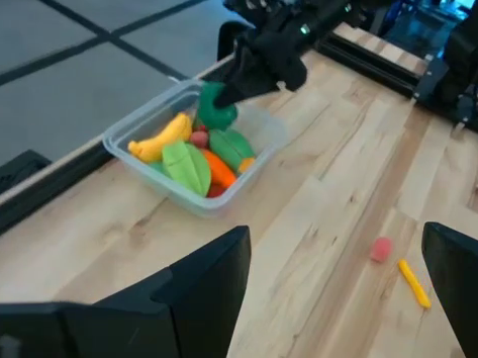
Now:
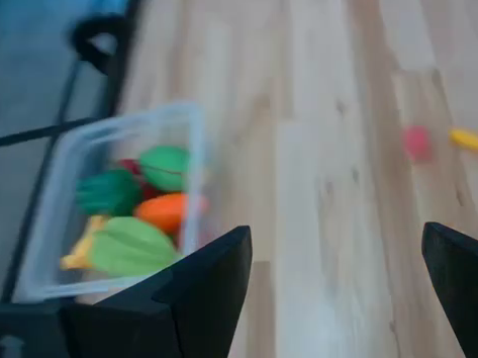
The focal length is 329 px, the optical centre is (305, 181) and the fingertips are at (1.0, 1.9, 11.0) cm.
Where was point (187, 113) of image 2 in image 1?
[264, 122]
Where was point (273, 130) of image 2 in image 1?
[305, 178]
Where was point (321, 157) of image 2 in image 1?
[322, 215]
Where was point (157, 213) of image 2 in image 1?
[212, 165]
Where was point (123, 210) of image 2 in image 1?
[195, 144]
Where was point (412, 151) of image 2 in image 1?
[375, 251]
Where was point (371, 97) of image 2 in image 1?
[373, 207]
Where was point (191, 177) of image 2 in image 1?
[252, 166]
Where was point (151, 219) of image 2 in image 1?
[209, 165]
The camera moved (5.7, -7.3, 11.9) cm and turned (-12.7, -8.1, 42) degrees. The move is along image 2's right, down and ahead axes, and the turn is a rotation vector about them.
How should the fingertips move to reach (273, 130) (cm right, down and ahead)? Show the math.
Match in image 1: (305, 178)
Lens distortion: small
Corrected for the turn = (305, 178) rotated by (12.7, 8.1, -42) degrees = (320, 94)
Disparity in x = 320 - 273 = 47 px
Pixels from centre = 320 - 305 = 15 px
Depth = (focal length × move right - pixels from centre × move ahead) / disparity = (329 × 5.7 - 15 × 11.9) / 47 = (1875.3 - 178.5) / 47 = 1696.8 / 47 = 36.1 cm
Right of the camera = (x - centre x) × depth / focal length = (273 - 305) × 36.1 / 329 = -3.5 cm
Down from the camera = (y - centre y) × depth / focal length = (130 - 181) × 36.1 / 329 = -5.6 cm
Offset = (right, down, depth) - fingertips = (-3.5, -5.6, 36.1) - (1.0, 1.9, 11.0) = (-4.5, -7.5, 25.1) cm
Would closing now pinch that exact spot? no
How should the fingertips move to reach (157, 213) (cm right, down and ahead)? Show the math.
Match in image 1: (212, 165)
Lens distortion: small
Corrected for the turn = (212, 165) rotated by (12.7, 8.1, -42) degrees = (243, 148)
Disparity in x = 243 - 157 = 86 px
Pixels from centre = 243 - 305 = -62 px
Depth = (focal length × move right - pixels from centre × move ahead) / disparity = (329 × 5.7 - (-62) × 11.9) / 86 = (1875.3 - (-737.8)) / 86 = 2613.1 / 86 = 30.4 cm
Right of the camera = (x - centre x) × depth / focal length = (157 - 305) × 30.4 / 329 = -13.7 cm
Down from the camera = (y - centre y) × depth / focal length = (213 - 181) × 30.4 / 329 = 3.0 cm
Offset = (right, down, depth) - fingertips = (-13.7, 3.0, 30.4) - (1.0, 1.9, 11.0) = (-14.7, 1.1, 19.4) cm
Would closing now pinch that exact spot? no
